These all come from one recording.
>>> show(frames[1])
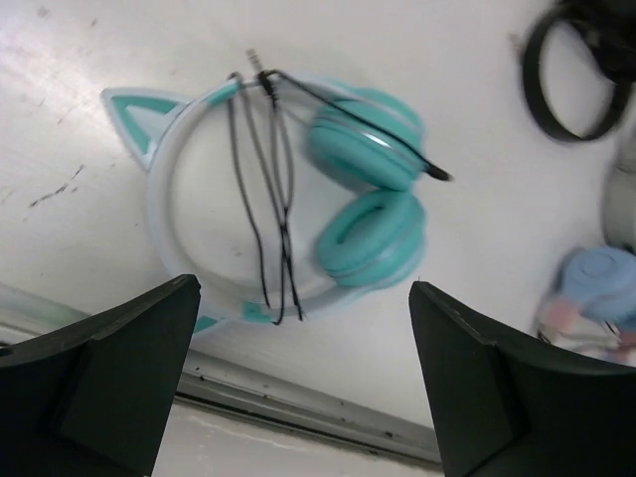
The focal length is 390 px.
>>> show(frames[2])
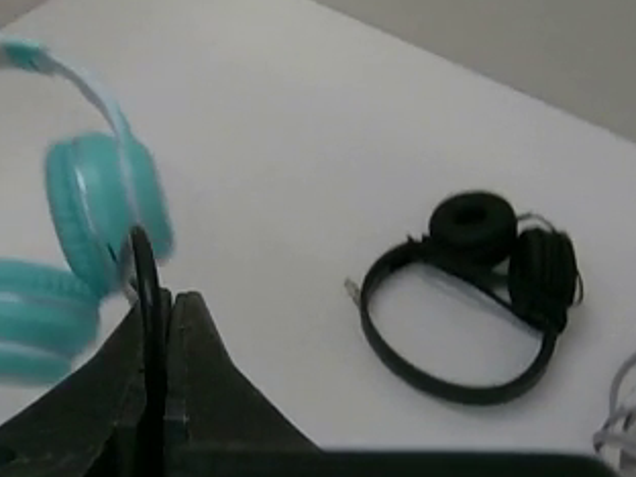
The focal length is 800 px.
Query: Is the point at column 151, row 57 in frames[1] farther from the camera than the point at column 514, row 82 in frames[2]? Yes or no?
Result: no
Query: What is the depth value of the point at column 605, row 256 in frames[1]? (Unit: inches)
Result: 17.0 inches
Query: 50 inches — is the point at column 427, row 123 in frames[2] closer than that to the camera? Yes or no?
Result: yes
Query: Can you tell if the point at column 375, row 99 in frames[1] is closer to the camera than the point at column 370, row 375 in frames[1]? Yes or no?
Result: yes
